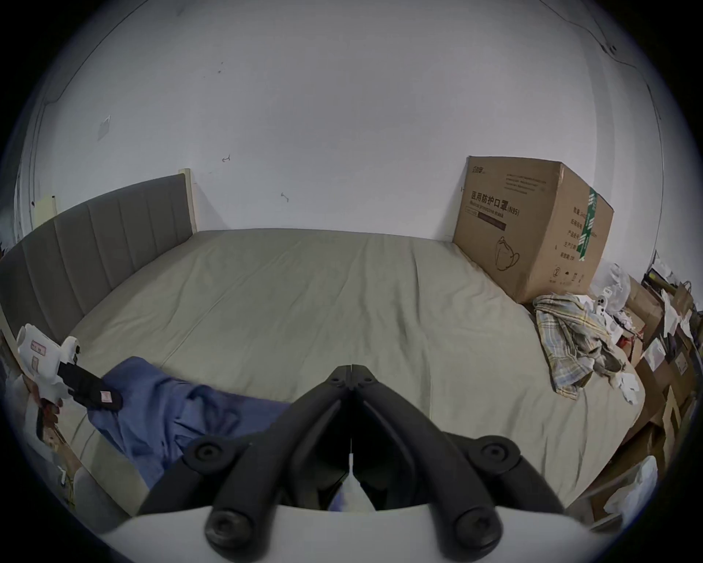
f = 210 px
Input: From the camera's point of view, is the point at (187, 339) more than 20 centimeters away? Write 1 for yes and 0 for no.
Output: 1
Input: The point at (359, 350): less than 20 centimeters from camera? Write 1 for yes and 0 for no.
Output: 0
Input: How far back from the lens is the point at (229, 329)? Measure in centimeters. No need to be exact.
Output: About 38 centimeters from the camera.
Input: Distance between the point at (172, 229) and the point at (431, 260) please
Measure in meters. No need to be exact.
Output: I'd say 1.24 meters.
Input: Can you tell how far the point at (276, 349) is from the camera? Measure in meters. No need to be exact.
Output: Approximately 0.36 meters.
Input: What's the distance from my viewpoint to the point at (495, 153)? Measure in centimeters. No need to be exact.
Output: About 83 centimeters.
